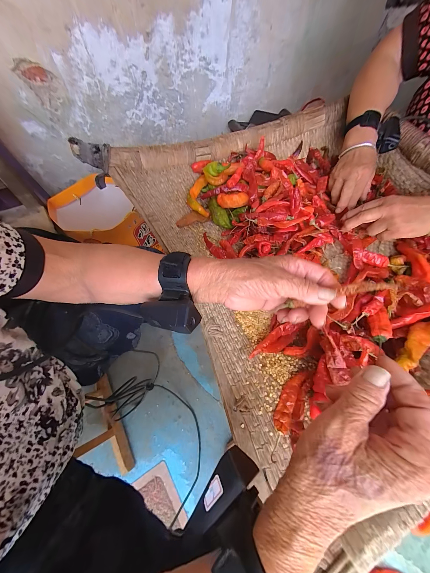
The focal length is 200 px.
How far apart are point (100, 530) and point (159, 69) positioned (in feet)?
3.190

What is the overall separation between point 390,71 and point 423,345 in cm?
50.8

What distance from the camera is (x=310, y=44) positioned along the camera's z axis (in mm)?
610

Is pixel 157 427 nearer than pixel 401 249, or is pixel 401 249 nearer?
pixel 401 249

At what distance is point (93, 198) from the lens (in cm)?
66.0

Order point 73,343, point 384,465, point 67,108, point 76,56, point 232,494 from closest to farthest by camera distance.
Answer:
1. point 384,465
2. point 232,494
3. point 73,343
4. point 76,56
5. point 67,108

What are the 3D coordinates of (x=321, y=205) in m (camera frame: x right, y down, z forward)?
(0.217, -0.165, 0.419)

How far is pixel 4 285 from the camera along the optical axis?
0.659ft

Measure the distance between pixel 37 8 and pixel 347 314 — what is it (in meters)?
0.870

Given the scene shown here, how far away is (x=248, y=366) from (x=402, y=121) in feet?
1.917

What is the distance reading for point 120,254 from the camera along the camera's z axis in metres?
0.262

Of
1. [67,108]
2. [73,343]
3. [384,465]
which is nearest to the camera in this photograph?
[384,465]

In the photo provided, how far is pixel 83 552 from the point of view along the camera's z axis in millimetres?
214

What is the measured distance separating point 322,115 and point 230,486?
0.649 meters

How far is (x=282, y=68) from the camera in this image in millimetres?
645

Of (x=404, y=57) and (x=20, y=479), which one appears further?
(x=404, y=57)

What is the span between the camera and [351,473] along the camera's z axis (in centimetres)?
12.7

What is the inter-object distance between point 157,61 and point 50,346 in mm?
780

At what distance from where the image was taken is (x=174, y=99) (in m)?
0.660

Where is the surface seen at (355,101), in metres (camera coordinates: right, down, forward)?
(0.301, -0.398, 0.440)

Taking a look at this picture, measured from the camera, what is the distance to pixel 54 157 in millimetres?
623

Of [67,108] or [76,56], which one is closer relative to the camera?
[76,56]

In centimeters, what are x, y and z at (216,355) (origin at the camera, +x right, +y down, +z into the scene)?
(0.3, 10.2, 30.2)
